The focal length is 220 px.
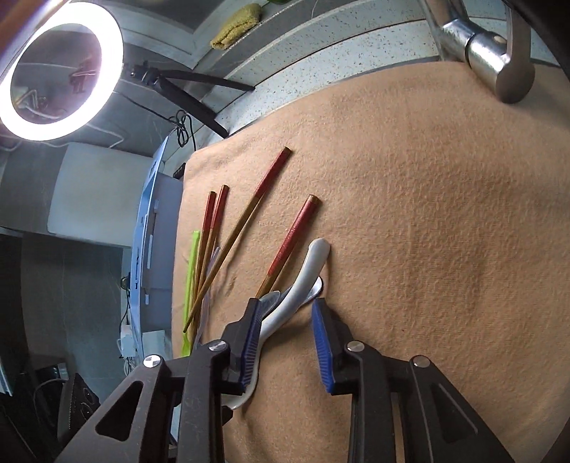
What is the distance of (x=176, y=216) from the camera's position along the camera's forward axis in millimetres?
314

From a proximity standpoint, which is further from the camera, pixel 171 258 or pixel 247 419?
pixel 171 258

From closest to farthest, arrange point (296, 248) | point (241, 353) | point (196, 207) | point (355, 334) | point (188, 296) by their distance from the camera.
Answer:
1. point (241, 353)
2. point (355, 334)
3. point (296, 248)
4. point (188, 296)
5. point (196, 207)

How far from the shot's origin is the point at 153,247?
28.5 centimetres

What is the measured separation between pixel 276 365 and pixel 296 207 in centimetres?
11.7

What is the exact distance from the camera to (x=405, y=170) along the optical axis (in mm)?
102

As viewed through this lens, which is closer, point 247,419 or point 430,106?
point 430,106

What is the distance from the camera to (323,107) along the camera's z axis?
0.14m

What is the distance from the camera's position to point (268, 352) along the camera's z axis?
154 mm

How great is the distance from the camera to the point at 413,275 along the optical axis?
95mm

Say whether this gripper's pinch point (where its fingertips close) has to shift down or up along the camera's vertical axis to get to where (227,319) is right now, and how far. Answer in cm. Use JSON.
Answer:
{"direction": "down", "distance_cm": 3.1}

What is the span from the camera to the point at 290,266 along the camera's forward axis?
0.493ft

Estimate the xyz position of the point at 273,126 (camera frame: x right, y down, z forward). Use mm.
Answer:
(-12, -112, 182)

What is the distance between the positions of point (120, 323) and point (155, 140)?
730 mm

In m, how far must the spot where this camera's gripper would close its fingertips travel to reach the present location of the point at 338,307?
0.03

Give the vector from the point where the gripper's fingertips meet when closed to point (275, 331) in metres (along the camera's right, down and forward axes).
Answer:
(-0.009, 0.021, 0.015)

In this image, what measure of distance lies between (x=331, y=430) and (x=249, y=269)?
0.14 metres

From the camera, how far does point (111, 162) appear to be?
0.47 meters

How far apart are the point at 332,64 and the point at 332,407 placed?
0.34 meters

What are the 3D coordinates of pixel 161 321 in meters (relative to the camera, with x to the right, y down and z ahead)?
(-0.194, 0.115, 0.291)

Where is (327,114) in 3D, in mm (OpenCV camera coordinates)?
(31, -101, 142)

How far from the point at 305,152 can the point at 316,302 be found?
0.352ft

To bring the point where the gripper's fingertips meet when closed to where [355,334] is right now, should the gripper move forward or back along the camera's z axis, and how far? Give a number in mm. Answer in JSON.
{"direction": "back", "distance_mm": 18}

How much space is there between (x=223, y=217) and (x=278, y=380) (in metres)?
0.16

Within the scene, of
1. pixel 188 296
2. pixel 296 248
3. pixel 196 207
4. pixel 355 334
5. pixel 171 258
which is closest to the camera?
pixel 355 334

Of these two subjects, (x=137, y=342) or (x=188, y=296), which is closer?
(x=188, y=296)

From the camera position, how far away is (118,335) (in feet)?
2.21
